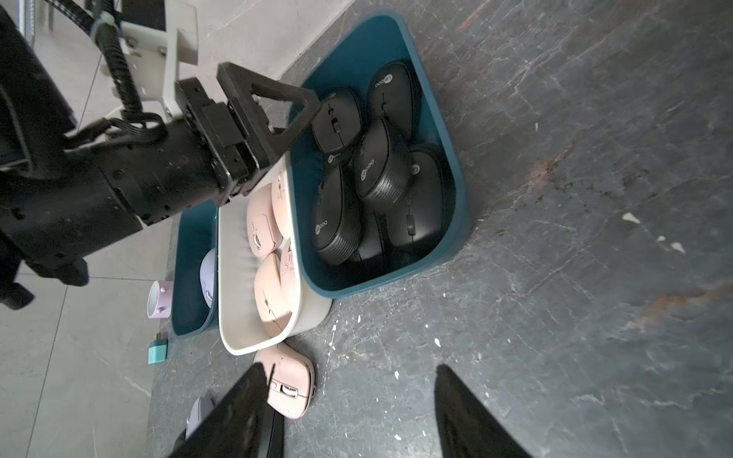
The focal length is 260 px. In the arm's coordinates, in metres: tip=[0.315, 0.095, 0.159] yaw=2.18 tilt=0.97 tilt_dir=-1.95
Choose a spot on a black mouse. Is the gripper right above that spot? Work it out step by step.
Black mouse: pixel (395, 94)
Where the gripper would land: (470, 342)
Error right in the image: about -0.034 m
Error up in the image: about 0.218 m
Image right, in the arm's axes = (cos(yaw), sin(yaw)) = (cos(2.18), sin(2.18)) = (-0.572, 0.820)
Image up, in the arm's axes = (-sin(yaw), cos(yaw)) = (-0.820, -0.572)
Move = error right * image right + error up * image up = -0.034 * (-0.572, 0.820) + 0.218 * (-0.820, -0.572) = (-0.159, -0.153) m
Goal = tip + move = (0.315, 0.095) + (-0.159, -0.153) = (0.156, -0.058) m
Distance to move = sqrt((-0.159)^2 + (-0.153)^2) = 0.221 m
Lined up (within 0.02 m)? 0.221 >= 0.02, so no
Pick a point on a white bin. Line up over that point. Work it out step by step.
White bin: pixel (245, 337)
Where the gripper would land: (470, 342)
Error right in the image: about -0.265 m
Error up in the image: about -0.009 m
Image right, in the arm's axes = (cos(yaw), sin(yaw)) = (cos(2.18), sin(2.18)) = (-0.572, 0.820)
Image up, in the arm's axes = (-sin(yaw), cos(yaw)) = (-0.820, -0.572)
Move = error right * image right + error up * image up = -0.265 * (-0.572, 0.820) + (-0.009) * (-0.820, -0.572) = (0.159, -0.212) m
Goal = tip + move = (0.315, 0.095) + (0.159, -0.212) = (0.474, -0.117) m
Distance to move = sqrt(0.159^2 + (-0.212)^2) = 0.265 m
Already lined up (within 0.02 m)? 0.265 >= 0.02, so no
